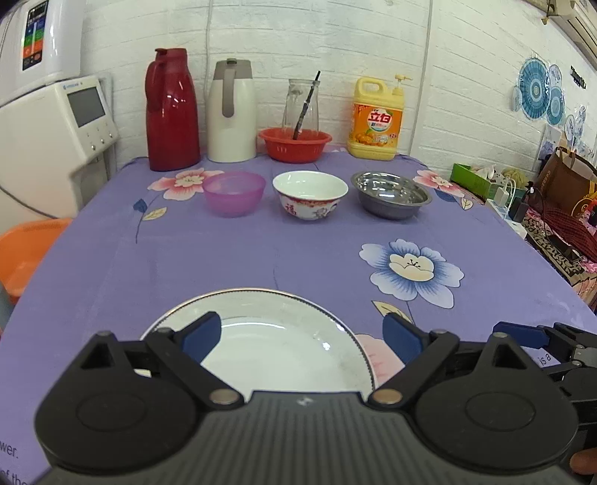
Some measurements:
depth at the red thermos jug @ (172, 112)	528 mm
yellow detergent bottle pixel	(377, 119)
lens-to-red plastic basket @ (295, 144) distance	612 mm
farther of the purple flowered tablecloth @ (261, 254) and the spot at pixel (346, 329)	The purple flowered tablecloth @ (261, 254)
